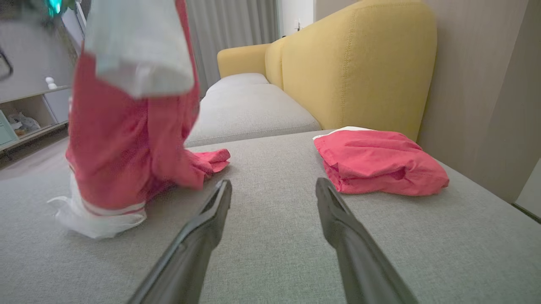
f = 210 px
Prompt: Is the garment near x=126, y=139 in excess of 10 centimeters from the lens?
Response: Yes.

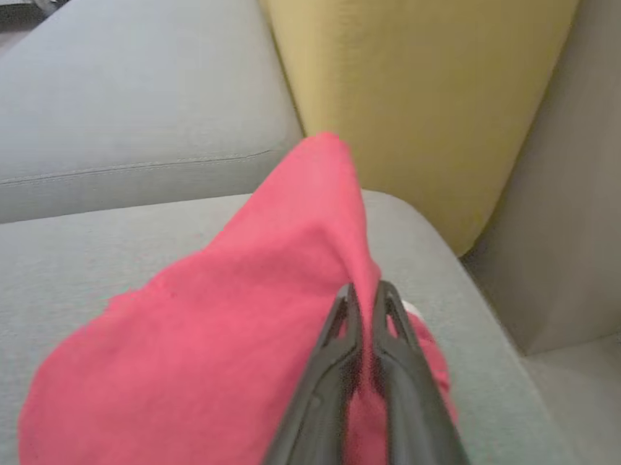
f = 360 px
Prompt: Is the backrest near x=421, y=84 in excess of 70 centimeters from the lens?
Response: No.

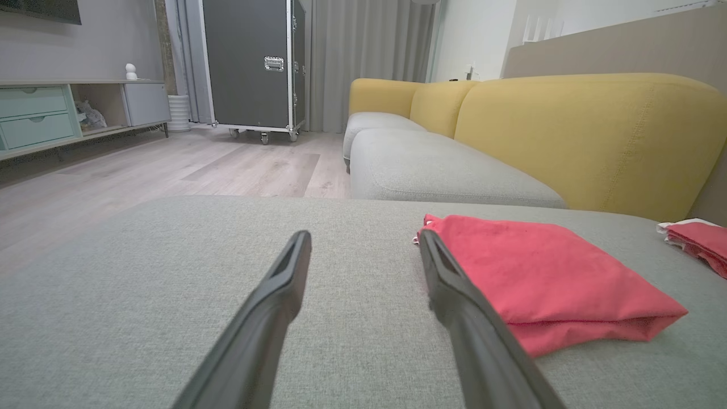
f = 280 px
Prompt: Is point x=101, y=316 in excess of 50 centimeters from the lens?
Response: No.

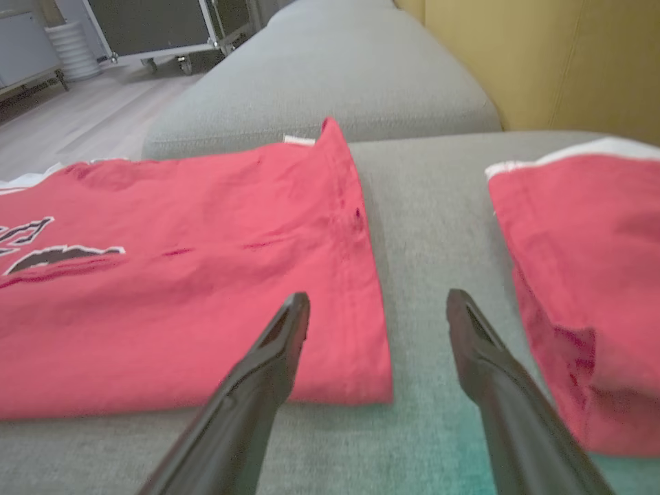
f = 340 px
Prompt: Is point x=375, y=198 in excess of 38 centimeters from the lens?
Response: No.

